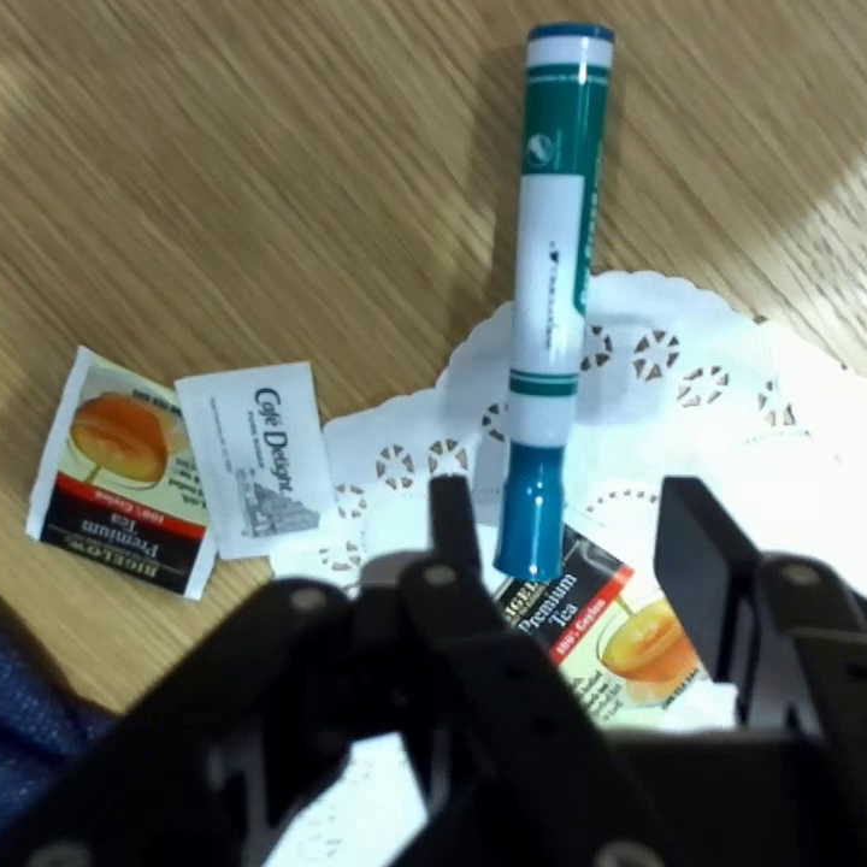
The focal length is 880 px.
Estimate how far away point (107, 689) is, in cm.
28.8
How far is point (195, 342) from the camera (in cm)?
24.8
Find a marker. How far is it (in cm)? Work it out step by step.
Pixel: (552, 277)
Opposite edges: (513, 299), (586, 306)
Apparent span = √((586 - 513)² + (306 - 299)²) = 73 px
True span ≈ 1.8 cm
Distance = focal length × true span / apparent span = 880 × 1.8 / 73 = 21.7 cm
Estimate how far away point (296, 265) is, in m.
0.24
